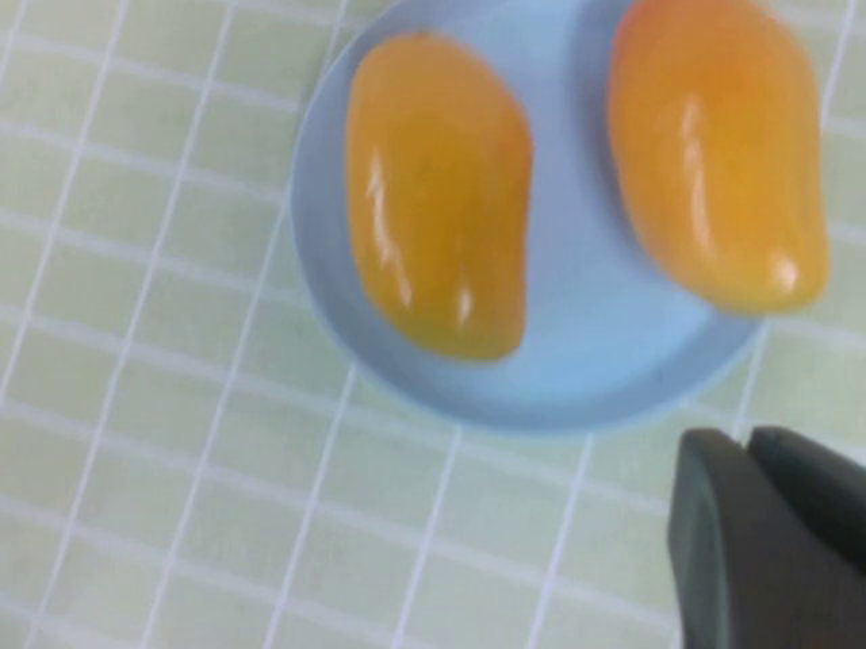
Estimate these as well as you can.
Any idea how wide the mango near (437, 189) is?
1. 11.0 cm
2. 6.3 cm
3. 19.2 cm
2. 6.3 cm
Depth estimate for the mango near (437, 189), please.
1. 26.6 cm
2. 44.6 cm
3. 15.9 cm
1. 26.6 cm
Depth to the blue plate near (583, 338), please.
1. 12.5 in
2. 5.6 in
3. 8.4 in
1. 12.5 in
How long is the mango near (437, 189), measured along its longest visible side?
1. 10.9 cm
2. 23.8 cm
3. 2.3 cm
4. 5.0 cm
1. 10.9 cm
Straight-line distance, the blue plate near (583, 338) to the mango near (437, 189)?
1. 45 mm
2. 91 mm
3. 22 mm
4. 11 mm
2. 91 mm
